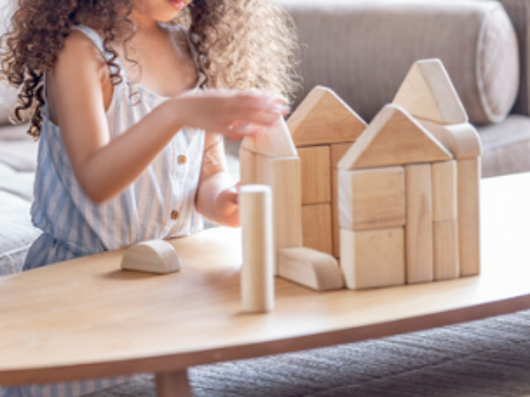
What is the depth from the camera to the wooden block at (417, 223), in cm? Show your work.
Opposite edges: (417, 164), (419, 282)
True size across the view ~ 12.0 cm
Size in the image = sqrt((419 - 417)**2 + (282 - 164)**2) = 118 px
Focal length ~ 3090 px
Depth = focal length * true size / size in the image = 3090 * 12.0 / 118 = 314.2 cm
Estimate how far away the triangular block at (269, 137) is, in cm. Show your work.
Opposite edges: (240, 147), (296, 147)
True size across the view ~ 5.6 cm
Size in the image = 296 - 240 = 56 px
Depth = focal length * true size / size in the image = 3090 * 5.6 / 56 = 309.0 cm
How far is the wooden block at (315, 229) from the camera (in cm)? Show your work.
Opposite edges: (320, 203), (320, 251)
True size across the view ~ 5.0 cm
Size in the image = 251 - 203 = 48 px
Depth = focal length * true size / size in the image = 3090 * 5.0 / 48 = 321.9 cm
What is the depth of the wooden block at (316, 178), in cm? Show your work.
Opposite edges: (313, 146), (318, 204)
True size across the view ~ 6.0 cm
Size in the image = sqrt((318 - 313)**2 + (204 - 146)**2) = 58 px
Depth = focal length * true size / size in the image = 3090 * 6.0 / 58 = 319.7 cm
